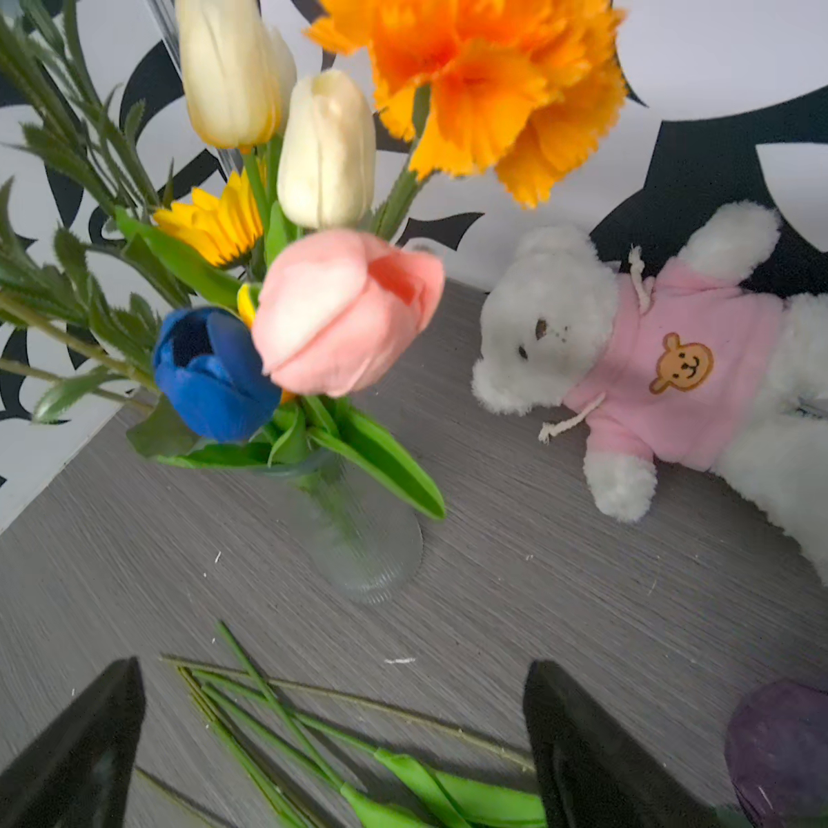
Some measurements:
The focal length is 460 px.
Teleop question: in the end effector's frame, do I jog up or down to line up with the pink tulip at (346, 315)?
up
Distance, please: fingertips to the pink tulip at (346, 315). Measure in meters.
0.070 meters
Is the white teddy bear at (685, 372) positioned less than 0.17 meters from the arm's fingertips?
no
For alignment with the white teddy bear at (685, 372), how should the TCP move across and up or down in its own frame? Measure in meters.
right: 0.223 meters, down: 0.026 meters
